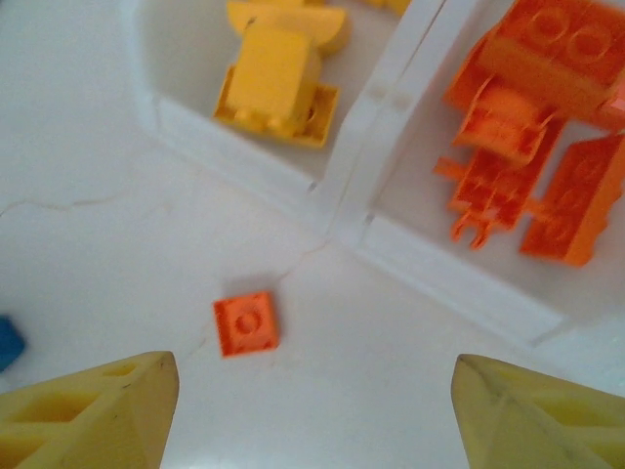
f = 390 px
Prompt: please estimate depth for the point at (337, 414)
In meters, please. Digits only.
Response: 0.211

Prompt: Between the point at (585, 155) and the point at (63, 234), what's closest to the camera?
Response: point at (585, 155)

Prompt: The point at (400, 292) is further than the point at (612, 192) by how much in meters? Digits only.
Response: 0.043

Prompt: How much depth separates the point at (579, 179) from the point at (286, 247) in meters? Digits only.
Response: 0.042

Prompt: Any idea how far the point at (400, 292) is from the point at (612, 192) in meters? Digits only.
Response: 0.107

